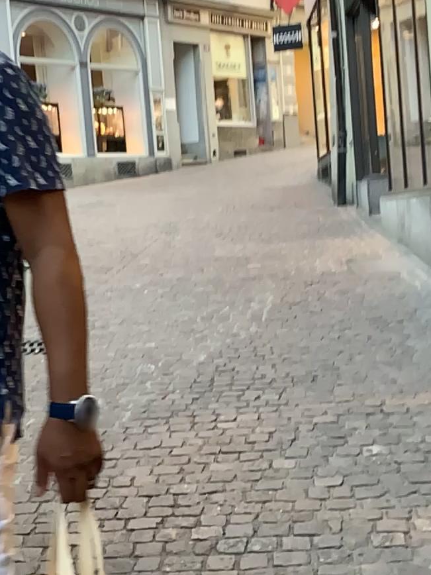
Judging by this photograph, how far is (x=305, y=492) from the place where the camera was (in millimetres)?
3596

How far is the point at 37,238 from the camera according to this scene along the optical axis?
1.67m

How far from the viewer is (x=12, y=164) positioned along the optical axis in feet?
5.46

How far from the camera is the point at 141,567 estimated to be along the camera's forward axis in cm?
311

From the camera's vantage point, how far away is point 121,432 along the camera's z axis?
4.47m
